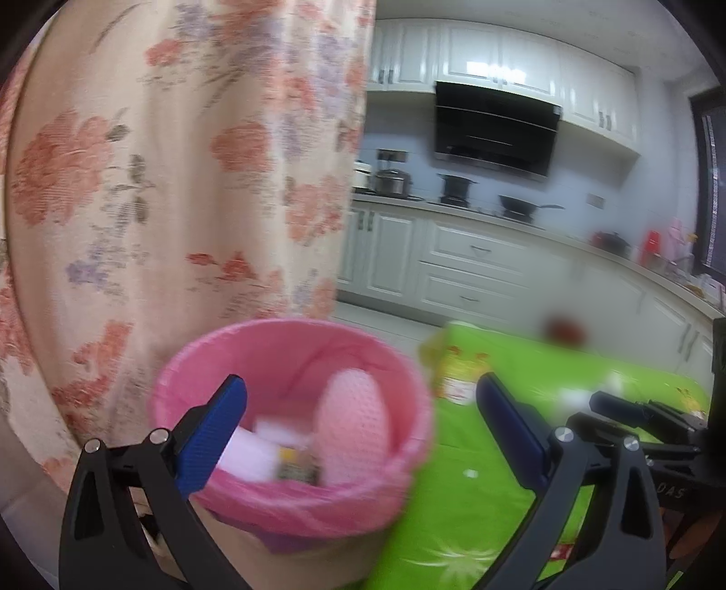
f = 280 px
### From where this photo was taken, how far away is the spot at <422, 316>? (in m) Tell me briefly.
The depth is 1.88 m.

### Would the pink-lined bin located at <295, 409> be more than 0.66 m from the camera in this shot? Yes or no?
No

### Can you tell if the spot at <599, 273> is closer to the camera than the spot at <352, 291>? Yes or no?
Yes

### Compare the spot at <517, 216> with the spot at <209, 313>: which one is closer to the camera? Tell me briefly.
Going with the spot at <209, 313>.

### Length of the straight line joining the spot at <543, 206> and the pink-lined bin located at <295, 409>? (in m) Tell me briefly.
~1.91 m

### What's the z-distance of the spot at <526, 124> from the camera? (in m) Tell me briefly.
I'd estimate 1.41 m.

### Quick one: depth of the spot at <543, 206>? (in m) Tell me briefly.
The camera is 1.51 m from the spot at <543, 206>.

